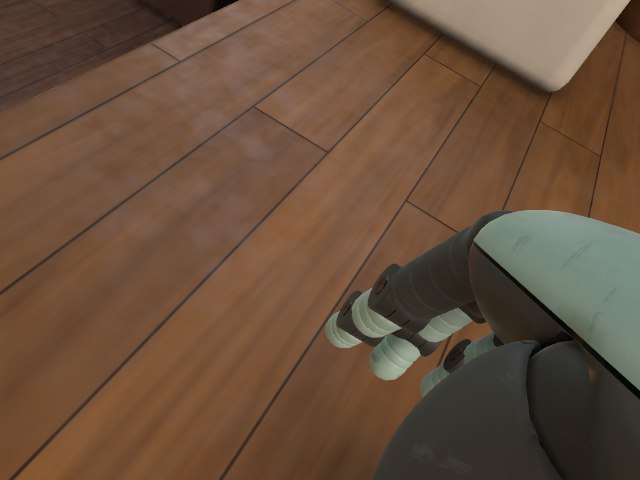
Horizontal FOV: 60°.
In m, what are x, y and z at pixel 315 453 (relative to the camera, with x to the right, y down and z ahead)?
(-0.003, 0.148, 0.385)

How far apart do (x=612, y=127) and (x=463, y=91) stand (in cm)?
27.6

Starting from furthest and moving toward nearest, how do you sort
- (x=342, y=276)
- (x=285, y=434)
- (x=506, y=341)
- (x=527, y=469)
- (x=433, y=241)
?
(x=433, y=241), (x=342, y=276), (x=285, y=434), (x=506, y=341), (x=527, y=469)

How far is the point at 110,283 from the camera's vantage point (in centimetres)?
42.0

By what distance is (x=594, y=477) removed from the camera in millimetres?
64

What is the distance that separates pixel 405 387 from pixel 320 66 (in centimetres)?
44.7

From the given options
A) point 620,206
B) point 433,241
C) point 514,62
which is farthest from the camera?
point 514,62

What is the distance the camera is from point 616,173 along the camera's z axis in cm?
79.1

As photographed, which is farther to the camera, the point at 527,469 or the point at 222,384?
the point at 222,384

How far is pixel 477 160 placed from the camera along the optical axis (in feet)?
2.28

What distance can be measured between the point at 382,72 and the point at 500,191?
23.7 centimetres

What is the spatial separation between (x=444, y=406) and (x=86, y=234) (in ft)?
1.37

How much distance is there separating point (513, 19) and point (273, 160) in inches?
19.31

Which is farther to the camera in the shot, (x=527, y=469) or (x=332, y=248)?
(x=332, y=248)

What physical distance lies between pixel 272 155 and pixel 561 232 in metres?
0.50

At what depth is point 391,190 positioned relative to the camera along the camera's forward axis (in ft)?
1.97

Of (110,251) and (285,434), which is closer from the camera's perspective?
(285,434)

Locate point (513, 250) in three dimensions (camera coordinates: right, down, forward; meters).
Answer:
(0.035, 0.002, 0.099)

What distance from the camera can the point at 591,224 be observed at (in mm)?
95

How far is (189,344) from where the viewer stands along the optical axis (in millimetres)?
408

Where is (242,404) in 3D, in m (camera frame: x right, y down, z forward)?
(-0.055, 0.116, 0.391)

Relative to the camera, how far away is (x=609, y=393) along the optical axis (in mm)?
63

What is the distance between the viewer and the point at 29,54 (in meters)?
1.98
